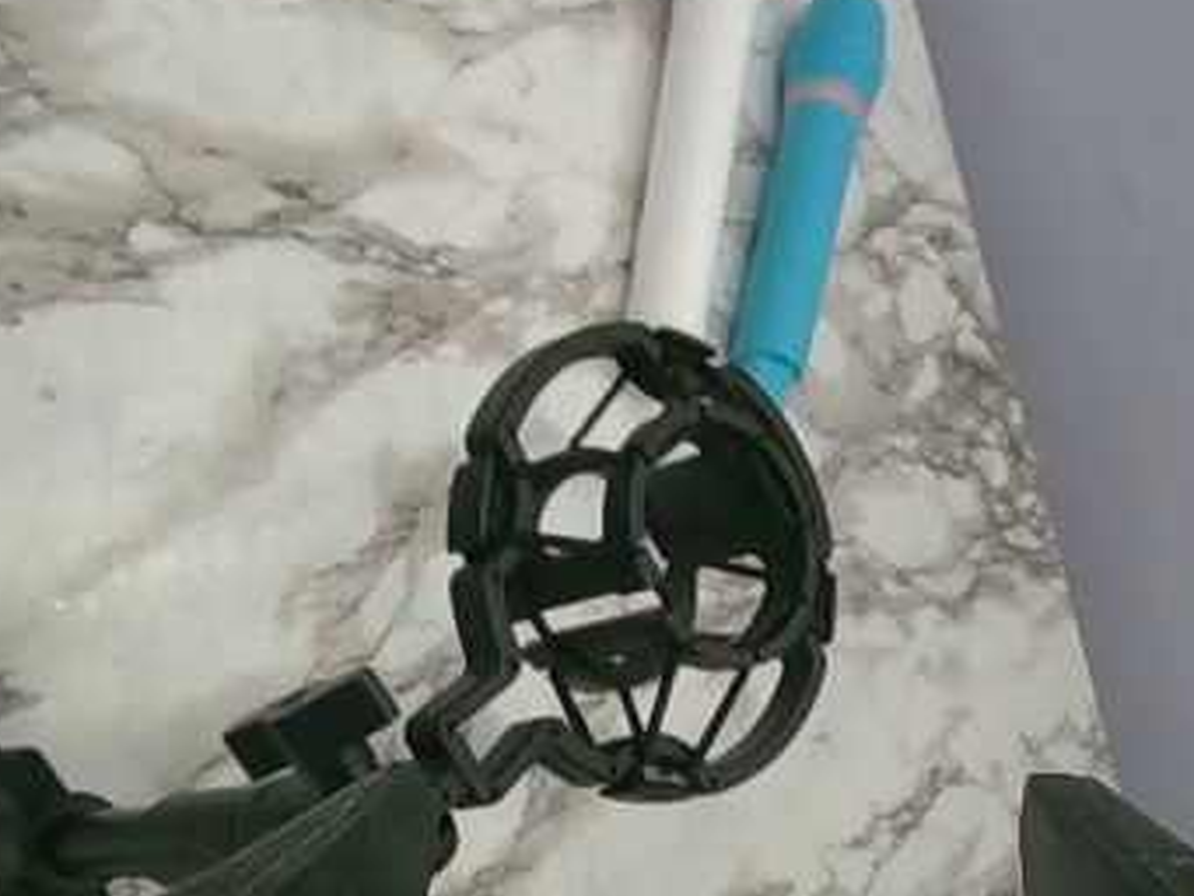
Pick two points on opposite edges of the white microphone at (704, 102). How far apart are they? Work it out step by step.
Actual size ≈ 3.5 cm
Edges: (655, 96), (742, 107)
Size in the image = sqrt((742 - 655)^2 + (107 - 96)^2) = 88 px
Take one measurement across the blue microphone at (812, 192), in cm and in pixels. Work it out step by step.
Actual size ≈ 3.9 cm
Edges: (760, 182), (846, 199)
Size in the image = sqrt((846 - 760)^2 + (199 - 182)^2) = 88 px
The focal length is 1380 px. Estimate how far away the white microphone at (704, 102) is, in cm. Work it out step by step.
Depth = focal length * actual size / size in the image = 1380 * 3.5 / 88 = 54.9 cm
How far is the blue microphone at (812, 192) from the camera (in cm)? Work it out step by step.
Depth = focal length * actual size / size in the image = 1380 * 3.9 / 88 = 61.2 cm
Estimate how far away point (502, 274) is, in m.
0.495
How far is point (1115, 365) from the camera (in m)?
0.773
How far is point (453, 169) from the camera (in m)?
0.484
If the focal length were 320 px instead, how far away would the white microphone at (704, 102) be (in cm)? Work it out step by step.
Depth = focal length * actual size / size in the image = 320 * 3.5 / 88 = 12.7 cm
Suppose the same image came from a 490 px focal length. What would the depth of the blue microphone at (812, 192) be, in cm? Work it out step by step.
Depth = focal length * actual size / size in the image = 490 * 3.9 / 88 = 21.7 cm
